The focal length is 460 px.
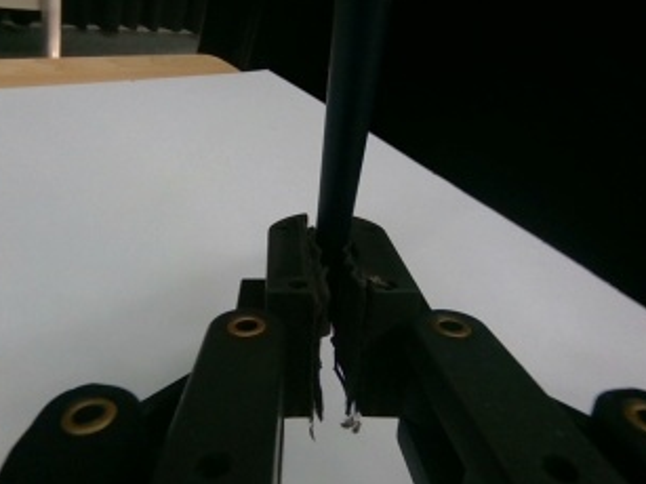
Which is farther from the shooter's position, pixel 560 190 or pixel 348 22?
pixel 560 190

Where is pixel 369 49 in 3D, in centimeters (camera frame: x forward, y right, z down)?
(6.4, 0.6, -2.7)

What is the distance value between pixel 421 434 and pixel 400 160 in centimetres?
44.5

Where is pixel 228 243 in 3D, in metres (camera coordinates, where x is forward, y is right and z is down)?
(0.295, -0.062, 0.001)

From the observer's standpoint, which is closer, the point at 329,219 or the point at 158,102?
the point at 329,219

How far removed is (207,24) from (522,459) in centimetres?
155.1

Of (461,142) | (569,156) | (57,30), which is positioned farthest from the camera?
(57,30)

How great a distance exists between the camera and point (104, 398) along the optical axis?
58 millimetres

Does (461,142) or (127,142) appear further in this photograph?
(461,142)

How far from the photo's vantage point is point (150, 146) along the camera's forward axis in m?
0.351

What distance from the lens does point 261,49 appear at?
4.627ft

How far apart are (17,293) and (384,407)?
0.655 ft

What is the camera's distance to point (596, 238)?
87.5 centimetres

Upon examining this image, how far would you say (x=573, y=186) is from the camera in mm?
887

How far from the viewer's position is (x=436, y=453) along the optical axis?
0.070 m

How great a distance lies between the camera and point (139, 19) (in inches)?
87.02

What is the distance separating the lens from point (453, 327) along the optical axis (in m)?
0.076

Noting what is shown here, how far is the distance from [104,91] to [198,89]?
0.334 ft

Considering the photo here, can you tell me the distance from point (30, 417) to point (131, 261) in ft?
0.329

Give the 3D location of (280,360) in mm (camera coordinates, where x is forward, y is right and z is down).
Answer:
(65, -6, 17)

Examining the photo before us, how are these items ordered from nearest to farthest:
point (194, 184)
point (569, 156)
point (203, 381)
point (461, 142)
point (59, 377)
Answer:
1. point (203, 381)
2. point (59, 377)
3. point (194, 184)
4. point (569, 156)
5. point (461, 142)

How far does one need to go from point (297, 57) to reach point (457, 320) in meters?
1.378

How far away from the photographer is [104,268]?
0.789ft
